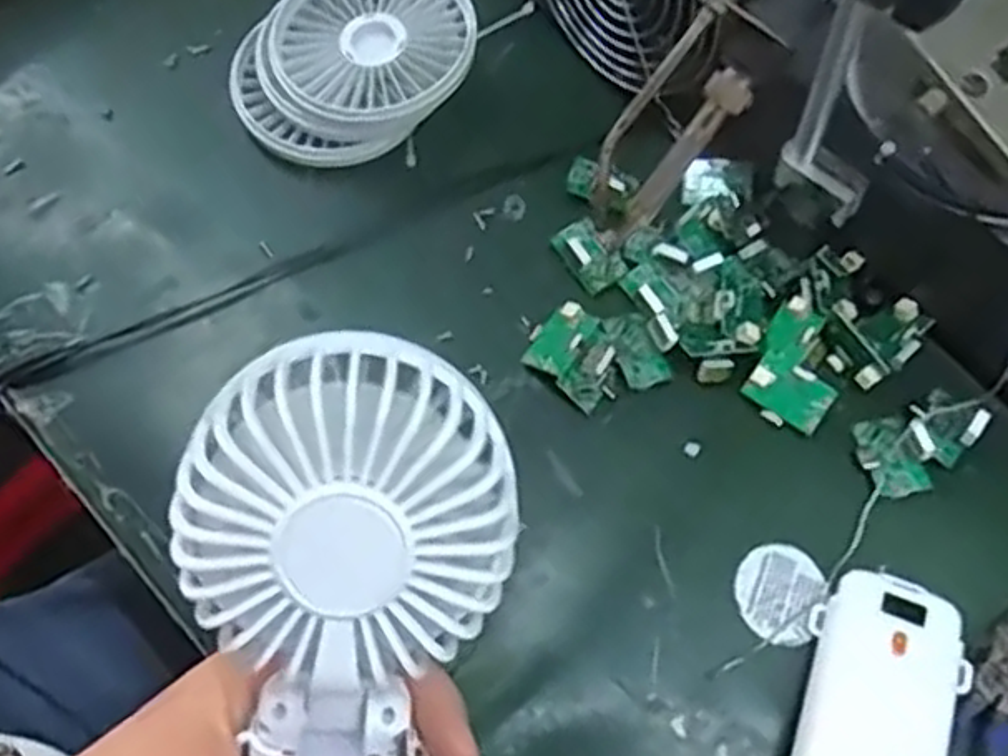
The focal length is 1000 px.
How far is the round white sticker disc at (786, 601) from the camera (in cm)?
36.7
